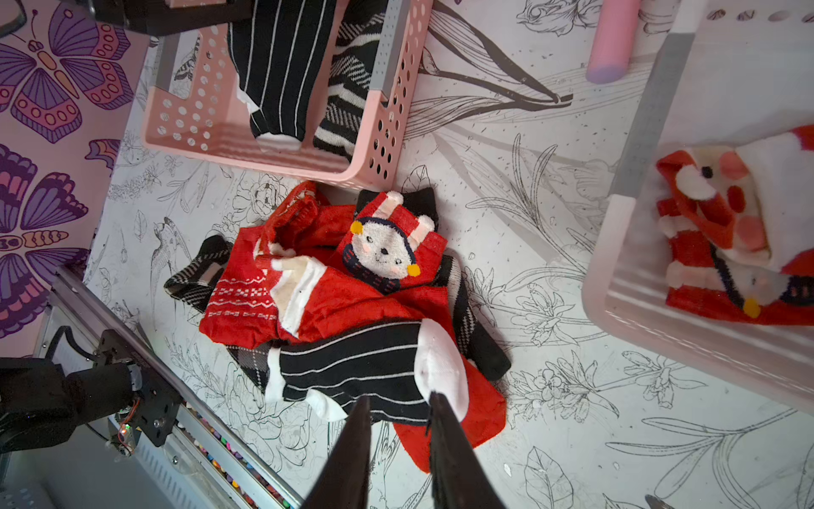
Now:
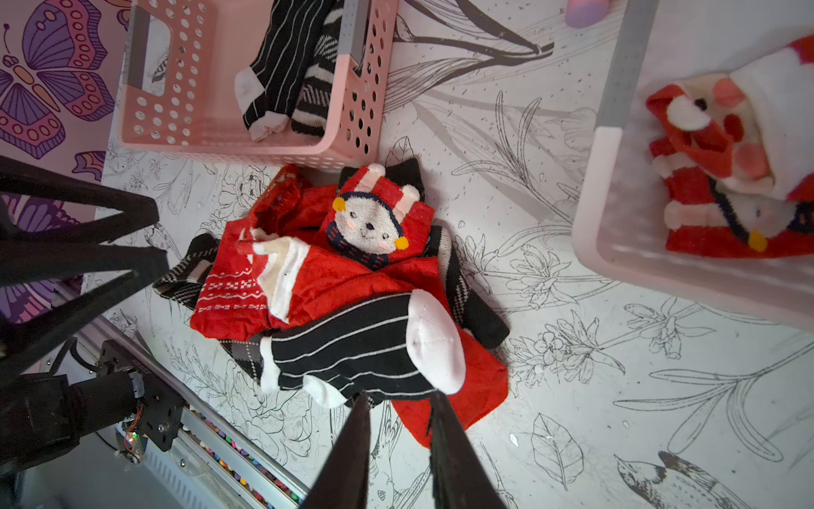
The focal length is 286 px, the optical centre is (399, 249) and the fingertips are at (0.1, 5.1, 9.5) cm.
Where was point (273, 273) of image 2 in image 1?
[287, 288]
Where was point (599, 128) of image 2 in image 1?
[615, 195]
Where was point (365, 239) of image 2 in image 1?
[379, 263]
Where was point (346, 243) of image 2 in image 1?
[360, 266]
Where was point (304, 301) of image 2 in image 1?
[315, 318]
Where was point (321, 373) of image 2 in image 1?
[327, 389]
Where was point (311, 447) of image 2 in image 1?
[307, 457]
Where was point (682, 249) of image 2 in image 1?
[681, 306]
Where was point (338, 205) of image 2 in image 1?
[355, 228]
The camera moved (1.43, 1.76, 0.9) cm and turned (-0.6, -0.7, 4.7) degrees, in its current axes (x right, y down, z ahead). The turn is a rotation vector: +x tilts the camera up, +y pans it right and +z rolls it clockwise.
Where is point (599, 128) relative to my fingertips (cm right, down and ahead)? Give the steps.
In image 1: (615, 195)
Lens distortion: small, but non-square pixels can throw off triangulation
Depth ≈ 13.6 cm
Right of the camera ≈ 9.5 cm
Down from the camera ≈ -5.4 cm
From the fingertips = (right, down, depth) - fingertips = (9.5, -5.4, 13.6) - (0.1, 5.1, 9.5) = (9.4, -10.5, 4.1) cm
Is that point where the fingertips would close? no
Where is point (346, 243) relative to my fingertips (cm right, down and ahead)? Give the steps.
In image 1: (360, 266)
Lens distortion: small, but non-square pixels can throw off triangulation
Depth ≈ 23.2 cm
Right of the camera = (x - centre x) · depth / focal length = (346 - 399) · 23.2 / 286 = -4.3 cm
Down from the camera = (y - centre y) · depth / focal length = (243 - 249) · 23.2 / 286 = -0.5 cm
From the fingertips = (right, down, depth) - fingertips = (-4.3, -0.5, 23.2) - (0.1, 5.1, 9.5) = (-4.4, -5.6, 13.7) cm
Is that point where the fingertips would close? no
